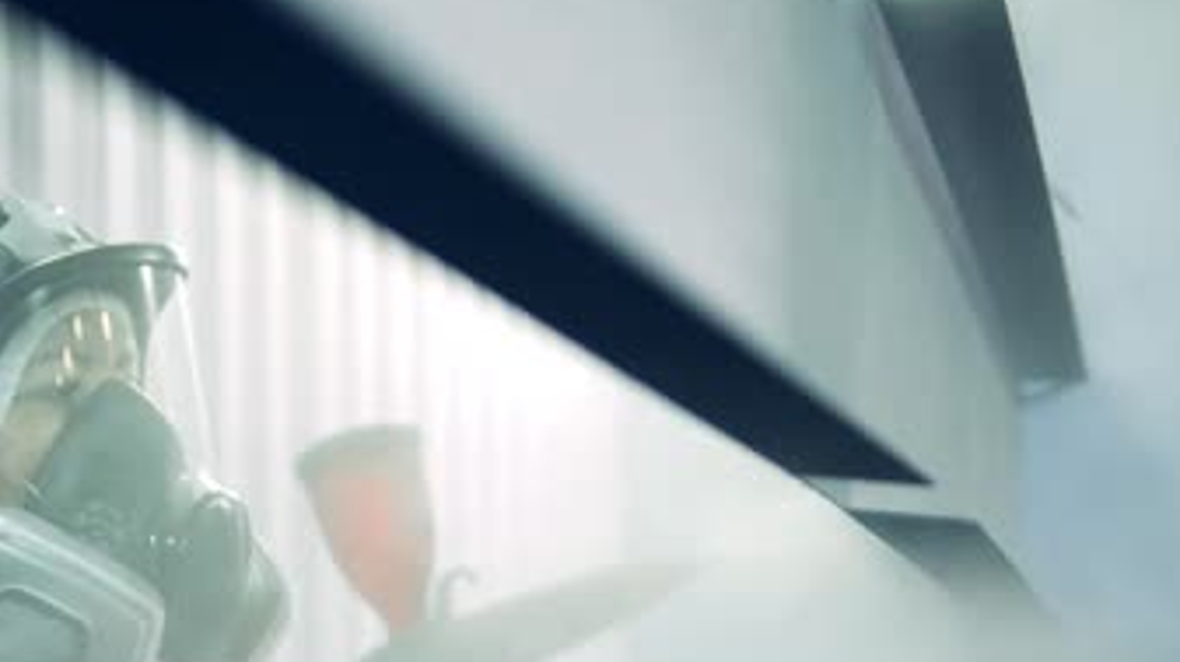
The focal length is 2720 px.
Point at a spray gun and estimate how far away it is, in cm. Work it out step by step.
Position in the image: (421, 604)
Edges: (299, 474), (561, 653)
Apparent size = sqrt((561 - 299)^2 + (653 - 474)^2) = 317 px
True size ≈ 17.6 cm
Distance = focal length * true size / apparent size = 2720 * 17.6 / 317 = 151.0 cm
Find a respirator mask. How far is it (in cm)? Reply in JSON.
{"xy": [64, 471], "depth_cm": 140.7}
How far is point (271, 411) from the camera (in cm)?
183.3
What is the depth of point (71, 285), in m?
1.419
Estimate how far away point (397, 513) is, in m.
1.487
